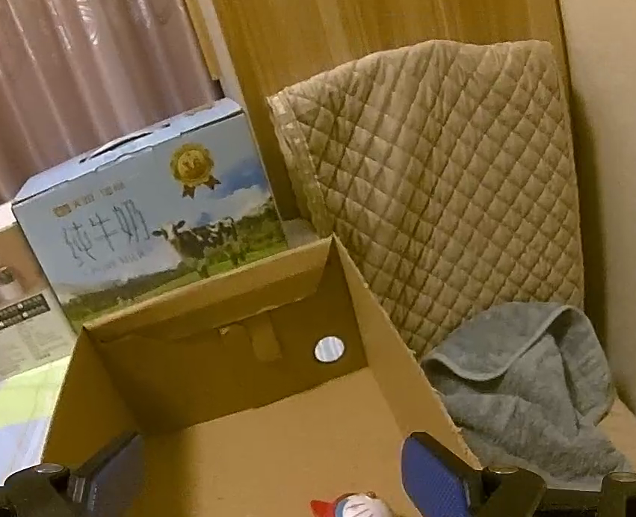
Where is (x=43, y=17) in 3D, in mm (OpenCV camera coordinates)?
(-736, -684, 1307)

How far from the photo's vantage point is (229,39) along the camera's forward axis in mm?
682

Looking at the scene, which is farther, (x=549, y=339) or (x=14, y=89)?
(x=14, y=89)

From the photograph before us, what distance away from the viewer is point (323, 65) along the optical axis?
28.32 inches

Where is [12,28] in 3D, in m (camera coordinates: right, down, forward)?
(-0.830, -0.663, 1.296)

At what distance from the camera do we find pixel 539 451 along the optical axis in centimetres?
64.6

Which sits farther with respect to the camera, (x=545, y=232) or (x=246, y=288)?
(x=545, y=232)

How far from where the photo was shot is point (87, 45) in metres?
1.345

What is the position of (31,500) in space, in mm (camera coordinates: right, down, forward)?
(-45, 38, 74)

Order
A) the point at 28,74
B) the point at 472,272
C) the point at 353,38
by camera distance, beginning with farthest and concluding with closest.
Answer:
the point at 28,74
the point at 472,272
the point at 353,38

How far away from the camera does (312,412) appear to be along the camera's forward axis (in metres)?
0.450

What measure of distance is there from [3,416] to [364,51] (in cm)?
64.8

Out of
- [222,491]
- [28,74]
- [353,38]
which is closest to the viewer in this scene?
[222,491]

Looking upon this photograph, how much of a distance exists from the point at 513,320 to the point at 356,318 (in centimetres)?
41.4

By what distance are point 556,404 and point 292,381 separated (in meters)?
0.421

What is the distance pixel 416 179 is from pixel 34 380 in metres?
0.555

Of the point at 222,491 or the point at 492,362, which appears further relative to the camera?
the point at 492,362

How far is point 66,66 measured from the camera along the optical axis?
1.379 meters

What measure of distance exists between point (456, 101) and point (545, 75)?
0.146m

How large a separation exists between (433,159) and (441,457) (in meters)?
0.670

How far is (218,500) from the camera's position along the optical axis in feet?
1.270

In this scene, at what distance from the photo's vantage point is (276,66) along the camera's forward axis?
2.323 feet

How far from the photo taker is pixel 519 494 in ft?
0.269
